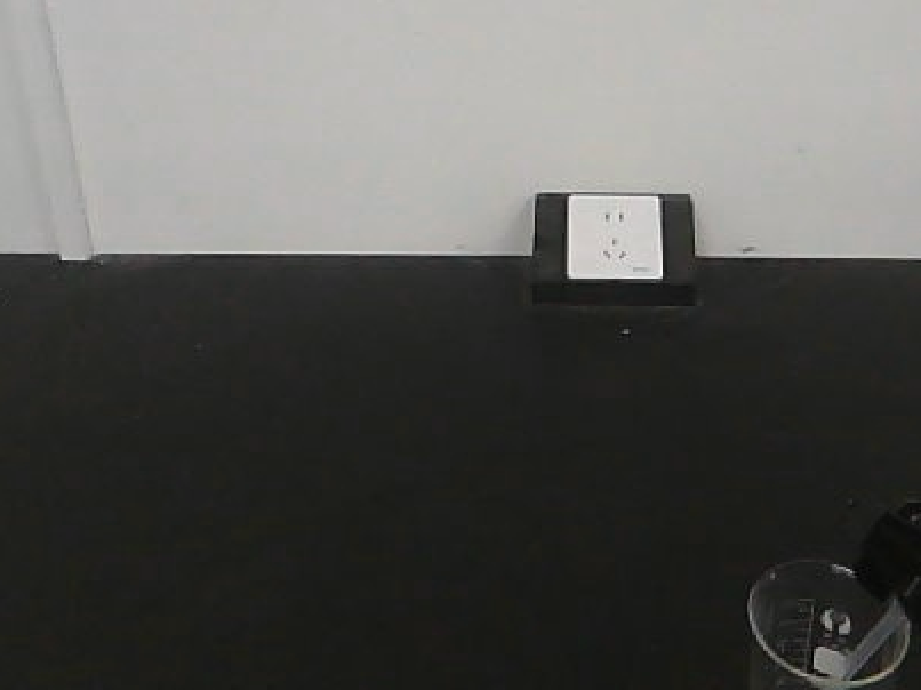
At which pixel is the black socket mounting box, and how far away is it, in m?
(679, 286), 0.990 m
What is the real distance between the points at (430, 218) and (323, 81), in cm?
16.7
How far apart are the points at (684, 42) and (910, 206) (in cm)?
27.5
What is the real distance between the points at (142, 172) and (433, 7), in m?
0.330
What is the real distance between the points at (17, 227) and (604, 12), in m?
0.612
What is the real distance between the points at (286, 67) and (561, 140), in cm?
25.7
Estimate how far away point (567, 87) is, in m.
1.016
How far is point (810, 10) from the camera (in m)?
0.974
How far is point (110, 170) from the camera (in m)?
1.055
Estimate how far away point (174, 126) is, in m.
1.034
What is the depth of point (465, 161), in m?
1.043
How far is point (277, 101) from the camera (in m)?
1.017
